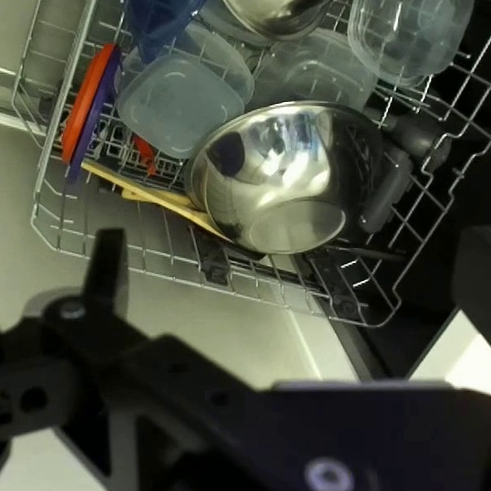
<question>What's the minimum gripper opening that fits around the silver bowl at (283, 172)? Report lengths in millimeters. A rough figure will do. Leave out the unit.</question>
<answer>275</answer>
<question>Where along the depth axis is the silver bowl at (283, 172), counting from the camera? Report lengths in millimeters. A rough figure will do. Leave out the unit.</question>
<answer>824</answer>
